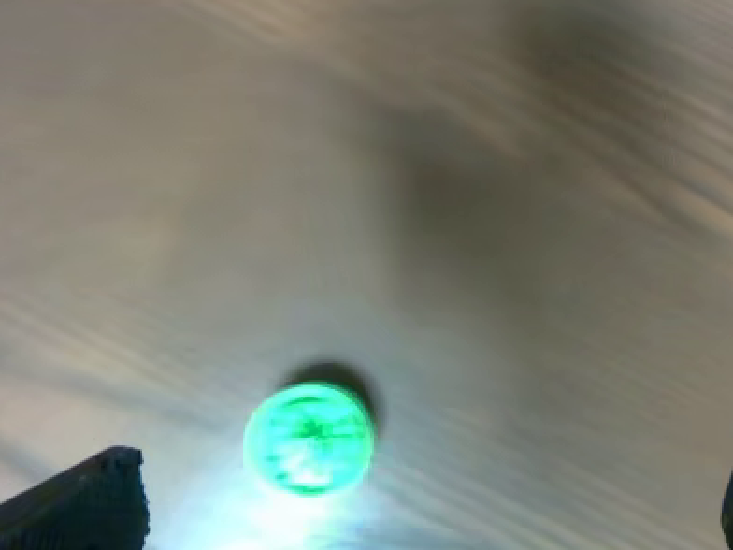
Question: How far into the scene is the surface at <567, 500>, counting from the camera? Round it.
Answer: ~29 cm.

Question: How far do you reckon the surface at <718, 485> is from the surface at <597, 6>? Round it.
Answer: ~25 cm.

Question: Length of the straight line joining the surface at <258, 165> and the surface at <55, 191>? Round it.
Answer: ~10 cm.

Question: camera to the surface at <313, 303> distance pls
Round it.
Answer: ~30 cm.

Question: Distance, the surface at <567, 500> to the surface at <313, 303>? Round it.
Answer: ~16 cm.

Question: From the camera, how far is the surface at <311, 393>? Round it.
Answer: ~28 cm.

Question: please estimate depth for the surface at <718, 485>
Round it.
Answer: ~28 cm.

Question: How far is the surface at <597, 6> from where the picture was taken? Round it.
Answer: ~31 cm.

